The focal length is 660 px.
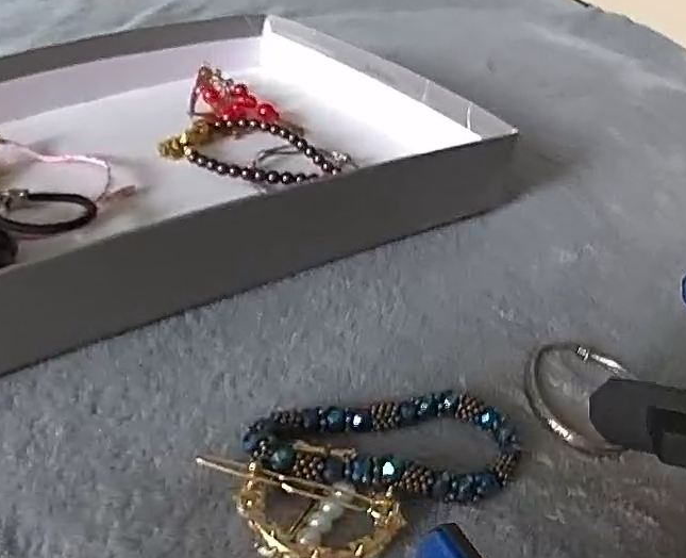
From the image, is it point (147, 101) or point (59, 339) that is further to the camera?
point (147, 101)

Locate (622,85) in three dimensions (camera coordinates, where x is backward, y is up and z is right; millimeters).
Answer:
(-533, 173, 258)

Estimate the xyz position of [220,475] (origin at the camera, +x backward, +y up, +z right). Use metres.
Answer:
(-0.154, -0.048, -0.029)

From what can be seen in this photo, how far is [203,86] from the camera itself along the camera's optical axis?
32.9cm

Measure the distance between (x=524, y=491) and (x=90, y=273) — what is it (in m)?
0.131

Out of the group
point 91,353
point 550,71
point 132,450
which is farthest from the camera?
point 550,71

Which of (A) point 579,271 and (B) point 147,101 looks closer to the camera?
(A) point 579,271

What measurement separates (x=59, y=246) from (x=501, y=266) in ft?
0.551

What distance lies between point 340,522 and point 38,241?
15.1 centimetres

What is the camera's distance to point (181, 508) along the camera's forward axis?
14.4 centimetres

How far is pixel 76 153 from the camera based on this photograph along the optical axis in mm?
280

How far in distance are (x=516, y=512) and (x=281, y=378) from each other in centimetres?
7.6

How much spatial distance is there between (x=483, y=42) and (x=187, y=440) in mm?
511

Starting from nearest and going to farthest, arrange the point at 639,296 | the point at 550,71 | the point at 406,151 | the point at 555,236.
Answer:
the point at 639,296 < the point at 555,236 < the point at 406,151 < the point at 550,71

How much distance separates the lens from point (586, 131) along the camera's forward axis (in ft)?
1.359

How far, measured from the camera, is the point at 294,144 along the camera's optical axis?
29.4 cm

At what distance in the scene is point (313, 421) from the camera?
17.0 centimetres

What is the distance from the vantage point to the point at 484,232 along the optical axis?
0.903ft

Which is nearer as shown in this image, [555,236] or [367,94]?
[555,236]

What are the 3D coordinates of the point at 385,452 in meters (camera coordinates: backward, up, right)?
(-0.170, -0.045, 0.012)

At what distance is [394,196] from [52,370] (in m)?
0.132

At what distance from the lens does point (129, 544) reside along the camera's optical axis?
0.436ft

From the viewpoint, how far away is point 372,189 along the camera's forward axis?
22.6 centimetres
